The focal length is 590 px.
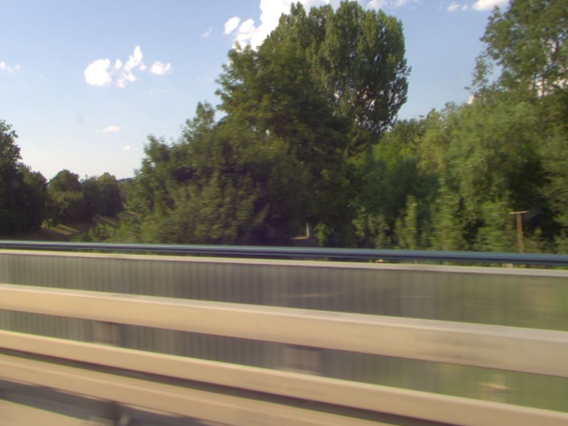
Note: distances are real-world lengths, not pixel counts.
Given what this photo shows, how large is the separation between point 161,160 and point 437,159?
35621mm

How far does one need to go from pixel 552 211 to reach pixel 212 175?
28.6 meters

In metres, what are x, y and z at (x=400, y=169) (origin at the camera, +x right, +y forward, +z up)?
(9.16, 48.64, 3.36)

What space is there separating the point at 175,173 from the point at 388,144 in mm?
29458

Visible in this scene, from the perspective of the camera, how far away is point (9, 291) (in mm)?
3919

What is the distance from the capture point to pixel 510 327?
15491mm

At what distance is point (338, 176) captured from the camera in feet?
135

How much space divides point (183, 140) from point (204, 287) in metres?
23.0

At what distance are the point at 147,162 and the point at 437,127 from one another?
1230 inches

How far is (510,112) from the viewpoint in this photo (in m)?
42.6

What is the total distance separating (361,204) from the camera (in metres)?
41.6

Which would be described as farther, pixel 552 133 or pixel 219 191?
pixel 552 133

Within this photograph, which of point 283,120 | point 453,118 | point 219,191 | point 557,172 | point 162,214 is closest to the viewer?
point 162,214

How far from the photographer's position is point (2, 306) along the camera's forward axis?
17.9ft

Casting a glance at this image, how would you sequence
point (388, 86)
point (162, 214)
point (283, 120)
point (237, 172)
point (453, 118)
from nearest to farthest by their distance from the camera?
1. point (162, 214)
2. point (237, 172)
3. point (283, 120)
4. point (453, 118)
5. point (388, 86)

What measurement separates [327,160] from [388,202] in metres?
5.27

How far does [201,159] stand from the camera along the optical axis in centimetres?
2744

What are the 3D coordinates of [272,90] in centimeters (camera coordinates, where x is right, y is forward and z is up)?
(-87, 4068, 814)

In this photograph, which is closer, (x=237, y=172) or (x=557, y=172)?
(x=237, y=172)

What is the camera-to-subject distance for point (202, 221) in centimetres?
2176

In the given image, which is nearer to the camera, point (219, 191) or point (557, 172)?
point (219, 191)

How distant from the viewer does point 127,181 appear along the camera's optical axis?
28.8 meters

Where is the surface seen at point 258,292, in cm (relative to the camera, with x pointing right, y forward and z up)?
(-19, 425, -55)
